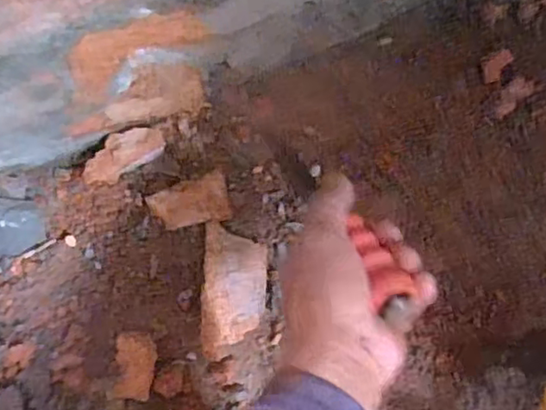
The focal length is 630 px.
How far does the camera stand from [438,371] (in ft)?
1.741

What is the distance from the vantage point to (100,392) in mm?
514

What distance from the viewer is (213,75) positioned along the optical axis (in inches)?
22.26

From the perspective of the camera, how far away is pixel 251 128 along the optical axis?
58.4cm

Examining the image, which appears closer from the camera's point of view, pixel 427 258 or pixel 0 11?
pixel 0 11

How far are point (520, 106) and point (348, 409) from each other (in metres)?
0.392

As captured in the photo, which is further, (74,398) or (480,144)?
(480,144)

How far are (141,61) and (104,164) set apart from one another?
3.59 inches

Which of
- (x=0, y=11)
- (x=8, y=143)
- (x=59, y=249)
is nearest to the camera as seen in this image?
(x=0, y=11)

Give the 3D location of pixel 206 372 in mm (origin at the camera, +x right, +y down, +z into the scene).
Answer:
(-56, 142, 530)

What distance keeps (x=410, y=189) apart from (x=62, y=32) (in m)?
0.319

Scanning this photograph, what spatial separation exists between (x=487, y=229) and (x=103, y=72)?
0.360 metres

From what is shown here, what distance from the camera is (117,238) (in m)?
0.561

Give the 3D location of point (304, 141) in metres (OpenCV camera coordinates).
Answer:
(0.030, -0.059, 0.584)

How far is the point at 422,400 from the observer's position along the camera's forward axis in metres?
0.523

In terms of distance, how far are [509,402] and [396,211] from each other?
186 millimetres

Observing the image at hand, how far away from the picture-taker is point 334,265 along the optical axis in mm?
342

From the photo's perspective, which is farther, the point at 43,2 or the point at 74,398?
the point at 74,398

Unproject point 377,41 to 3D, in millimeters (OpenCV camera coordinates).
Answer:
(100, -156, 600)

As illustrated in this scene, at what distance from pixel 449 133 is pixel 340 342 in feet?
1.054

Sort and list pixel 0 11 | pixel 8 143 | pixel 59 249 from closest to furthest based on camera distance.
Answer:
pixel 0 11
pixel 8 143
pixel 59 249

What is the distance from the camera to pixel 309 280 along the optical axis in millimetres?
341

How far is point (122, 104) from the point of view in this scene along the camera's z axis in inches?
21.04
